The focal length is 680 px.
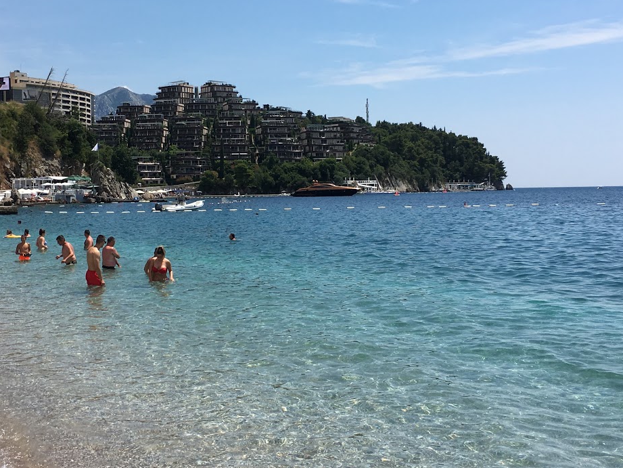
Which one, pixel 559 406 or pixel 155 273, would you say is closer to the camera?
pixel 559 406

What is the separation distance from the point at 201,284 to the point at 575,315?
9.96 m

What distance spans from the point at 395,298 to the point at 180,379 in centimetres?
878

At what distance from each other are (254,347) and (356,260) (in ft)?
53.0

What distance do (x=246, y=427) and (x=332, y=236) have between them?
3551cm

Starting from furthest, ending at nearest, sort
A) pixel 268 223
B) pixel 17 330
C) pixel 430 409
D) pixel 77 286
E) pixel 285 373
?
pixel 268 223 → pixel 77 286 → pixel 17 330 → pixel 285 373 → pixel 430 409

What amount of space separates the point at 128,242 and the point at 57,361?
90.5 feet

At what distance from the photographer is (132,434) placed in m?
7.28

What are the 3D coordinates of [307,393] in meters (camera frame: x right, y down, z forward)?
(-0.07, 2.08, 8.95)

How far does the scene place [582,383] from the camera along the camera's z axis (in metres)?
9.77

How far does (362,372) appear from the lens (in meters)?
10.1

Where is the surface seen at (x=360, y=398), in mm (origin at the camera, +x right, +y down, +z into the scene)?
(597, 2088, 8799)

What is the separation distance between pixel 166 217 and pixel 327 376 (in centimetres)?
6353

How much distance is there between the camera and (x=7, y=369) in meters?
9.79

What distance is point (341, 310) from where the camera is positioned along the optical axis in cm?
1548

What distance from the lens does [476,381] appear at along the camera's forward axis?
9745 millimetres

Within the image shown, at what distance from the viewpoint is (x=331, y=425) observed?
775cm

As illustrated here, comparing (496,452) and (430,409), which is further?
(430,409)

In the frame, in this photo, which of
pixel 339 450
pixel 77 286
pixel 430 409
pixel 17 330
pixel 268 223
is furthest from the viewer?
pixel 268 223

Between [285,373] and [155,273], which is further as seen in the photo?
[155,273]

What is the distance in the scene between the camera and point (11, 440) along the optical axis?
273 inches

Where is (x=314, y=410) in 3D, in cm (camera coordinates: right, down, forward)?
(1, 212, 826)

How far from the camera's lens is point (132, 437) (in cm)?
721
